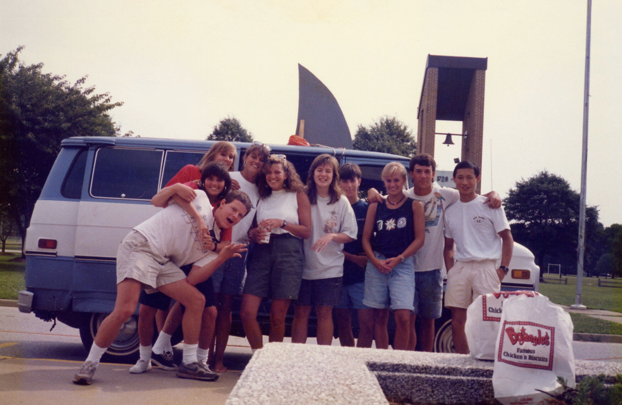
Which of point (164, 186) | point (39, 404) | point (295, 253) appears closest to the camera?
point (39, 404)

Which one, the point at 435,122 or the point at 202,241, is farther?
the point at 435,122

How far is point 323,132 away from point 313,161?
1491 cm

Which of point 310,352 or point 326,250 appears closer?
point 310,352

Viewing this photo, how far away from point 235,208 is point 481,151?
60.0 feet

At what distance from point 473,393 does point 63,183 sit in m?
4.35

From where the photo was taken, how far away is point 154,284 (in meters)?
3.89

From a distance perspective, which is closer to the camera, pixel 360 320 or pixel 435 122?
pixel 360 320

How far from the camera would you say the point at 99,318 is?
5.03 metres

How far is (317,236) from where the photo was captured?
4.47 metres

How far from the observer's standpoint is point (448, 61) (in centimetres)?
2050

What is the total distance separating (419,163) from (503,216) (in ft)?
2.82

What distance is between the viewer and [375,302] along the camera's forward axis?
4332 mm

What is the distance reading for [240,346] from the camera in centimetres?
714

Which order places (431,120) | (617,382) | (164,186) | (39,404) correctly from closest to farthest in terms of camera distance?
1. (617,382)
2. (39,404)
3. (164,186)
4. (431,120)

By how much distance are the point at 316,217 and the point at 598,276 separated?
2858 inches

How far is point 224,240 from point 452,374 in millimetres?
2250

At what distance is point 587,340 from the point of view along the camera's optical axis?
31.1 feet

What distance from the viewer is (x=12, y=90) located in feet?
55.6

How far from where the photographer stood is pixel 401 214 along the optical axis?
4.44m

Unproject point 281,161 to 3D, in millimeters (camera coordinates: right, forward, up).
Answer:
(-253, 4434, 351)

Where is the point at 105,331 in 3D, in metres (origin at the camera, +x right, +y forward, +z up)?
(-1.52, 3.81, -0.96)

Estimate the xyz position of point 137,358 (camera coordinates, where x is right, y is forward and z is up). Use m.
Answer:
(-1.70, 5.04, -1.53)
